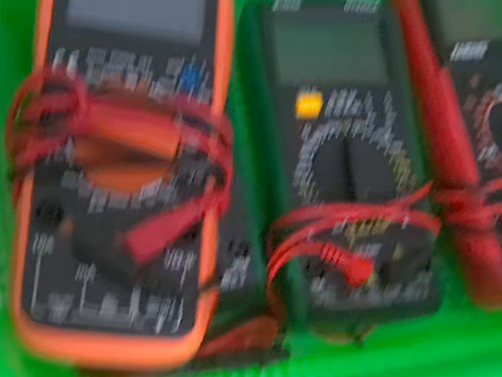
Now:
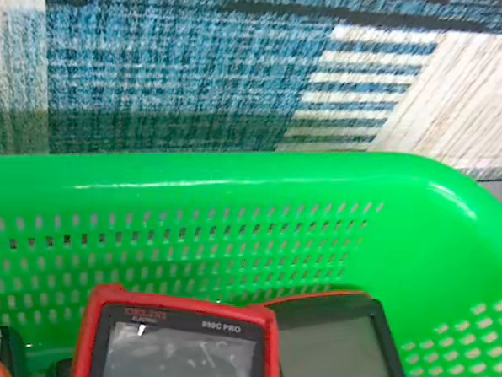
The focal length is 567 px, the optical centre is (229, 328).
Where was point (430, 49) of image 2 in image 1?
out of view
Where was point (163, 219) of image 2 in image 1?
out of view
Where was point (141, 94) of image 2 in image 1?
out of view
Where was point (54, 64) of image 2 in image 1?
out of view
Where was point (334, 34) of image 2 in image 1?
out of view
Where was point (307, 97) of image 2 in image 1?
out of view
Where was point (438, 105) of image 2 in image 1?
out of view
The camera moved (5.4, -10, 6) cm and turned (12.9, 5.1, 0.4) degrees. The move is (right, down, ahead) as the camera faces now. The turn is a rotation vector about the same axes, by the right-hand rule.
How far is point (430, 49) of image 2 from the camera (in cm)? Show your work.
Same point in image 1: out of view, so can't triangulate
Depth by eye ≈ 29.2 cm
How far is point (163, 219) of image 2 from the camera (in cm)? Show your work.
Same point in image 1: out of view, so can't triangulate
Depth by eye ≈ 23.5 cm
